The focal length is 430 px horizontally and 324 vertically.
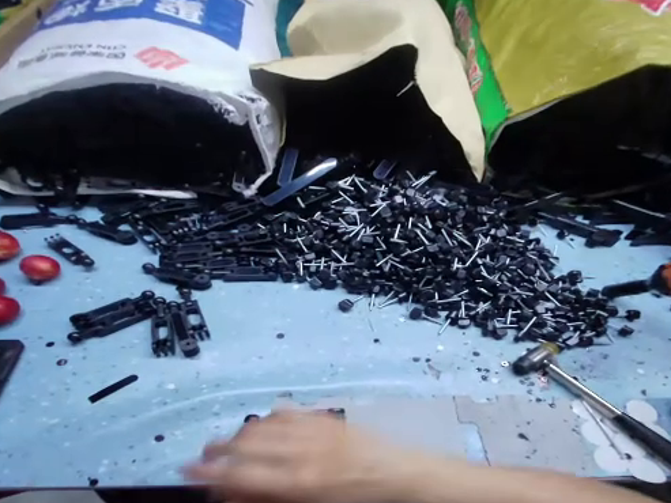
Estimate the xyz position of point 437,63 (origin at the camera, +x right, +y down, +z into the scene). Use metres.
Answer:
(0.132, -0.311, 0.613)

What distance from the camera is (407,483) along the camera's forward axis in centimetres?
23.5

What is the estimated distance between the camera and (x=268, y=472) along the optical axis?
215mm

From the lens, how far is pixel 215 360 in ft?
1.594

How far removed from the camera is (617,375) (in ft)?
1.624

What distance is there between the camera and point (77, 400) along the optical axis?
0.436 meters

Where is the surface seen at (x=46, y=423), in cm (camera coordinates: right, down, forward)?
(-29.4, 23.5, 41.1)

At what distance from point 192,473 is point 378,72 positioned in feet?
2.544

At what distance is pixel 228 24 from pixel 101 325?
66.6 centimetres

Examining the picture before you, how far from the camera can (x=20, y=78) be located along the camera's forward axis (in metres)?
0.597

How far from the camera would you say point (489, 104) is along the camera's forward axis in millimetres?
715

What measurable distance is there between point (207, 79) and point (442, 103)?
0.301 metres

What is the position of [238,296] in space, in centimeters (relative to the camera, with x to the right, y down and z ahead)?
(-12.7, 8.4, 56.6)

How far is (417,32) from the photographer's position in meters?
0.569

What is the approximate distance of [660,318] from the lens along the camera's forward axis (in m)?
0.569

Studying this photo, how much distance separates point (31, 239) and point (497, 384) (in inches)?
26.76
